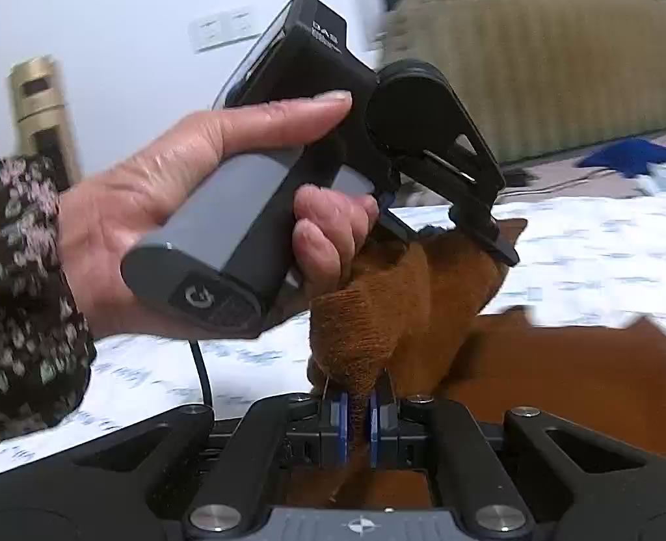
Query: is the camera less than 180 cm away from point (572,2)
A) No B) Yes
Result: B
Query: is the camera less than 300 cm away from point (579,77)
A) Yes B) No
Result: A
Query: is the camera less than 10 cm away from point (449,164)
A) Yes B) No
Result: B
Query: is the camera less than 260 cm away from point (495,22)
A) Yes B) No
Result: A
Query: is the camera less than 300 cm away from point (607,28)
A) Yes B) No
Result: A
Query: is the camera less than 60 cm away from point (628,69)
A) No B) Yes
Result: A
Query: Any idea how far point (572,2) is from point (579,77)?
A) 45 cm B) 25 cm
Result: B
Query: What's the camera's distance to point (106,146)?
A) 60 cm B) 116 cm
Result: B
